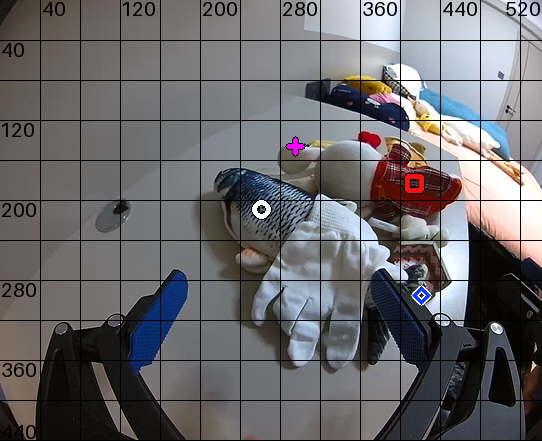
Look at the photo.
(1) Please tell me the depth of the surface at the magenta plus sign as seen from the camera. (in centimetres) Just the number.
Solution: 26
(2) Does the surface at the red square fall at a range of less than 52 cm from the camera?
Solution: Yes
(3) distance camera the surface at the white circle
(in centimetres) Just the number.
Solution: 22
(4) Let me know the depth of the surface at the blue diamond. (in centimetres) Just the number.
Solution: 20
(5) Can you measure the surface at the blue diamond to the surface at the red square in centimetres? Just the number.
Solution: 13
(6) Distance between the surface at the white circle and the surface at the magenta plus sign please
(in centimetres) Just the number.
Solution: 9
